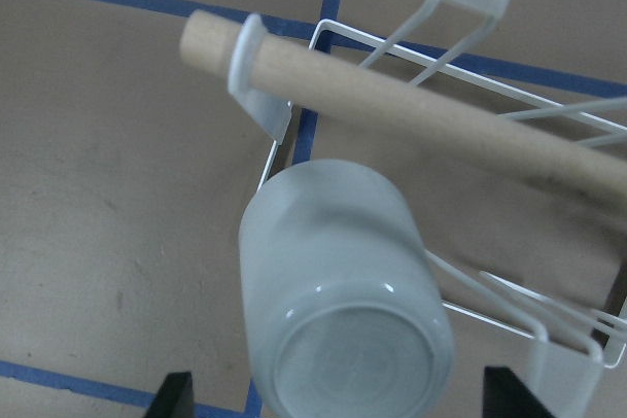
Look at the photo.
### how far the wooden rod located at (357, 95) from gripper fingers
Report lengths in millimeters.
97 mm

